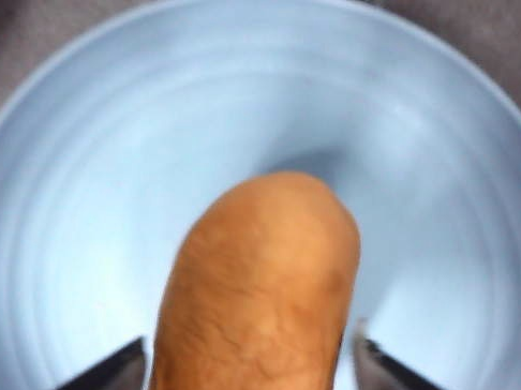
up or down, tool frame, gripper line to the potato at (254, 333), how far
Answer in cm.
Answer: 1.3 up
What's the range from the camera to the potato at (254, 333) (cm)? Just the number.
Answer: 11.6
